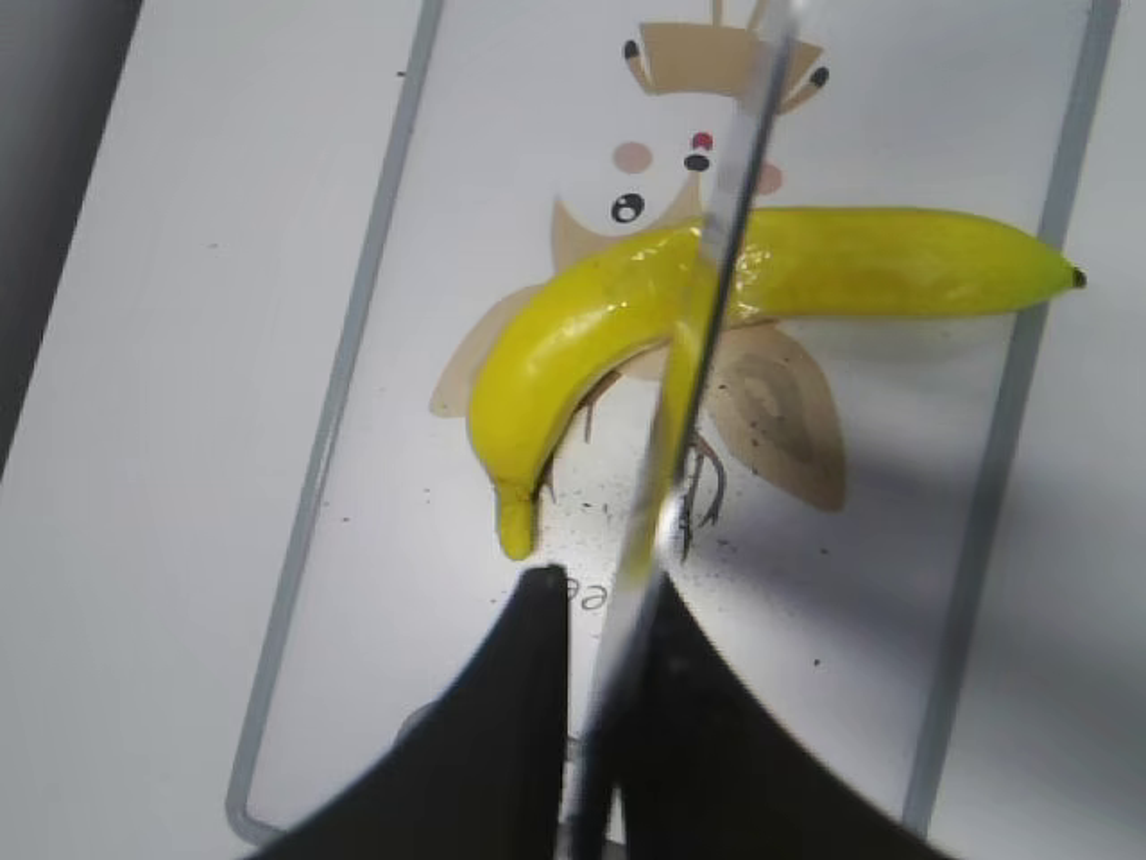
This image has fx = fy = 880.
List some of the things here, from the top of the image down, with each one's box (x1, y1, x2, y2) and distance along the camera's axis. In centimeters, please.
- white cartoon placemat: [245, 0, 1089, 828]; 27.3 cm
- yellow banana: [467, 208, 1085, 559]; 25.7 cm

